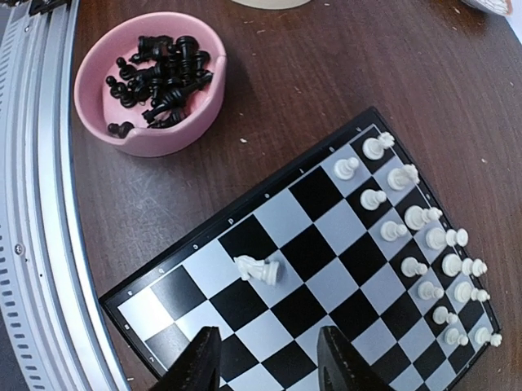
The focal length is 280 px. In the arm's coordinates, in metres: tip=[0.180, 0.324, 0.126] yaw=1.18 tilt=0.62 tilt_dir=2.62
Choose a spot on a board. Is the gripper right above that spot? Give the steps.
Board: pixel (303, 220)
Spot straight below the gripper: (256, 297)
Gap right in the picture ≈ 0.035 m
Gap up in the picture ≈ 0.056 m
Picture right, in the arm's axes = (cos(yaw), sin(yaw)) = (cos(1.18), sin(1.18)) = (0.381, 0.925)
Picture up, in the arm's axes = (-sin(yaw), cos(yaw)) = (-0.925, 0.381)
Move = gap right · picture right + gap up · picture up = 0.035 · (0.381, 0.925) + 0.056 · (-0.925, 0.381) = (-0.038, 0.054) m
New position = tip + move = (0.180, 0.324) + (-0.038, 0.054) = (0.142, 0.378) m
Distance to move = √((-0.038)² + 0.054²) = 0.066 m
Lined up (within 0.02 m)? 0.066 ≥ 0.02, so no
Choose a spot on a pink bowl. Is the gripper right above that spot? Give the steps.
Pink bowl: pixel (99, 109)
Spot straight below the gripper: (256, 297)
Gap right in the picture ≈ -0.136 m
Gap up in the picture ≈ 0.148 m
Picture right, in the arm's axes = (cos(yaw), sin(yaw)) = (cos(1.18), sin(1.18)) = (0.381, 0.925)
Picture up, in the arm's axes = (-sin(yaw), cos(yaw)) = (-0.925, 0.381)
Move = gap right · picture right + gap up · picture up = -0.136 · (0.381, 0.925) + 0.148 · (-0.925, 0.381) = (-0.189, -0.069) m
New position = tip + move = (0.180, 0.324) + (-0.189, -0.069) = (-0.009, 0.255) m
Distance to move = √((-0.189)² + (-0.069)²) = 0.201 m
Lined up (within 0.02 m)? 0.201 ≥ 0.02, so no
